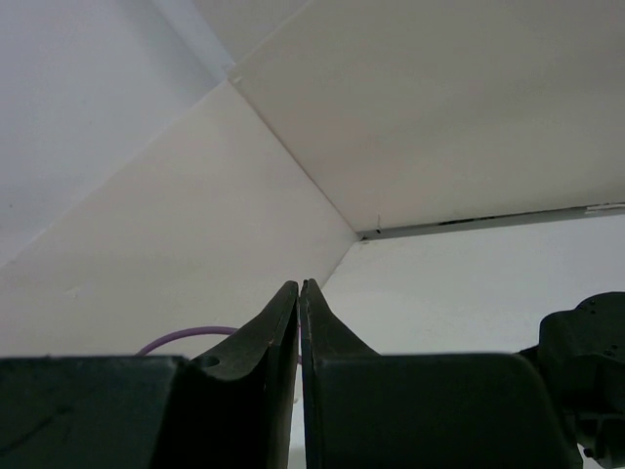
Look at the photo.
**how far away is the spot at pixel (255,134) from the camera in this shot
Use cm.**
98.9 centimeters

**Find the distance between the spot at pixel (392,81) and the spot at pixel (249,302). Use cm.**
59.3 centimeters

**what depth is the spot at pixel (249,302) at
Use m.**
0.951 meters

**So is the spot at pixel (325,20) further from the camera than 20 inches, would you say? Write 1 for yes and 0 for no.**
1

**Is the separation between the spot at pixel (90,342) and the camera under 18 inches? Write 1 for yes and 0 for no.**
0

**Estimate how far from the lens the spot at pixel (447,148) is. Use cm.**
78.2 centimeters

